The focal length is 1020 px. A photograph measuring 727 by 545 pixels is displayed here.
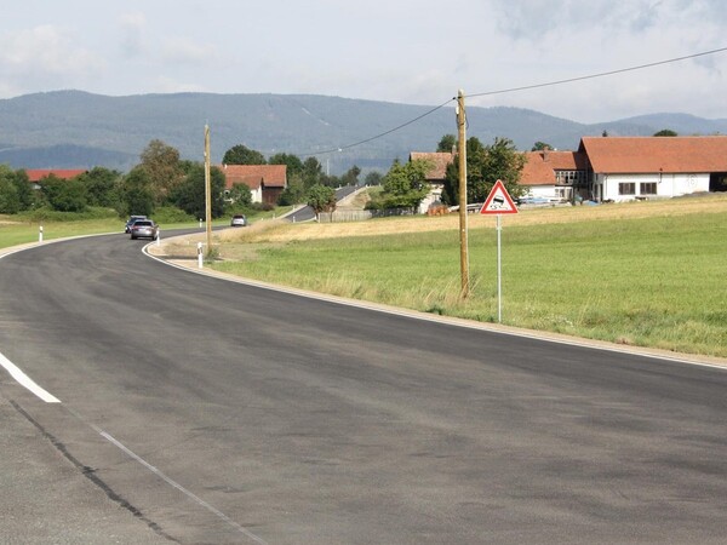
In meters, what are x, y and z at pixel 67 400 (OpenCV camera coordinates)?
(-3.25, 1.40, 11.27)

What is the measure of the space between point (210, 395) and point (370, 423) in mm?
2475

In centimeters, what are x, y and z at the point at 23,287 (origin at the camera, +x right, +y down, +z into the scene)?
(-985, 44, 2978)

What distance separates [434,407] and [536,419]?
1.22 metres

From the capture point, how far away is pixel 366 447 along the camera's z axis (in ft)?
29.7

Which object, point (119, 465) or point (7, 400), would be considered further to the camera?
point (7, 400)

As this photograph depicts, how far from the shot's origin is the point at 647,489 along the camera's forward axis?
24.9ft

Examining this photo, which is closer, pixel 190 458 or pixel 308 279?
pixel 190 458

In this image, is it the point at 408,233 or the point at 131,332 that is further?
the point at 408,233

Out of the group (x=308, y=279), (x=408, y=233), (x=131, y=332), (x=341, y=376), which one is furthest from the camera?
(x=408, y=233)

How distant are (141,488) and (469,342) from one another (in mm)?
10673

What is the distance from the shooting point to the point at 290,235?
3104 inches

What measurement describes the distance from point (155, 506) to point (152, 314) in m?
15.4

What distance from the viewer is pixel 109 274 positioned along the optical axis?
36946mm

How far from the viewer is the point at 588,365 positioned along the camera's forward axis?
48.6 feet

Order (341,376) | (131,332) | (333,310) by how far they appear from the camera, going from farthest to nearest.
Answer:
(333,310), (131,332), (341,376)

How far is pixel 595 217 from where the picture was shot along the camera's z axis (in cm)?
7657

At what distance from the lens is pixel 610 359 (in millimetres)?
15627

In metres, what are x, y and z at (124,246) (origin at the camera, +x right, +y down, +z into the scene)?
(-14.38, -1.57, 61.71)

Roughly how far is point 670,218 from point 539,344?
183 feet

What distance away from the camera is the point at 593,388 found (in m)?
12.6

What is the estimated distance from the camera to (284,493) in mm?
7482

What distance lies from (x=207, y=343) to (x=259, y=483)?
30.7 feet
